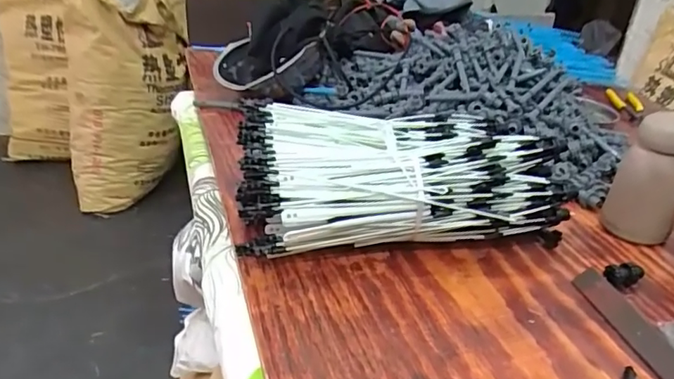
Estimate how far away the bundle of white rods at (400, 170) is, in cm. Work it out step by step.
Opposite edges: (235, 195), (558, 197)
True size: about 35.6 cm
Size in the image = sqrt((558 - 235)^2 + (197 - 195)^2) = 323 px
Focal length: about 530 px
Distance = focal length * true size / size in the image = 530 * 35.6 / 323 = 58.4 cm
